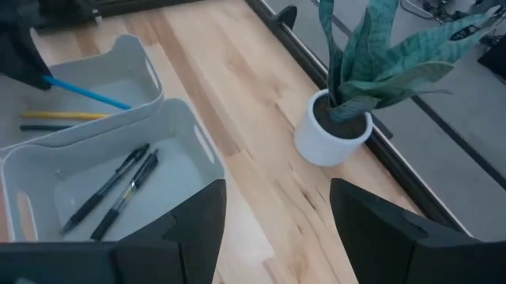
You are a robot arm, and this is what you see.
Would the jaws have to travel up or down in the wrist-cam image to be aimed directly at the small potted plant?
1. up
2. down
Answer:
1
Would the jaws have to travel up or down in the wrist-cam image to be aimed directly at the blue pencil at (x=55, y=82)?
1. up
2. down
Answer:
1
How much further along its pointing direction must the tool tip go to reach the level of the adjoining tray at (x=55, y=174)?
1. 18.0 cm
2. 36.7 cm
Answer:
1
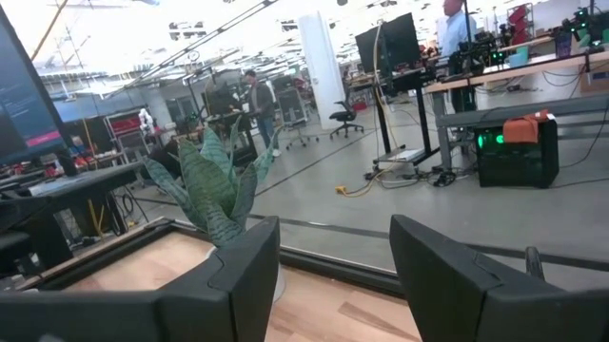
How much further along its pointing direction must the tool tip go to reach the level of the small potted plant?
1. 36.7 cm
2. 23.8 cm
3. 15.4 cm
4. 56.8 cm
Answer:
2
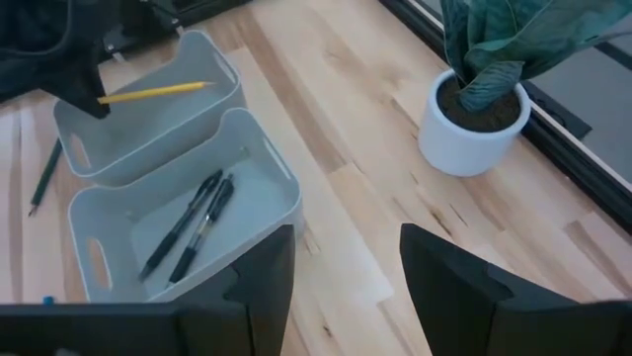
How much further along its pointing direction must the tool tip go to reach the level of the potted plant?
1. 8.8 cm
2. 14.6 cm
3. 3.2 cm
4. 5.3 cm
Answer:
2
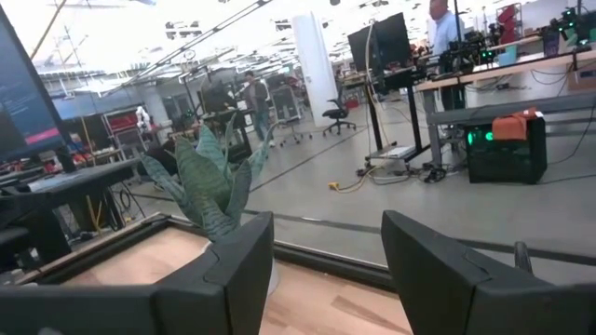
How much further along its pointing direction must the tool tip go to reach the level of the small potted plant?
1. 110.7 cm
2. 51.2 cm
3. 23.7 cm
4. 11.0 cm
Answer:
3
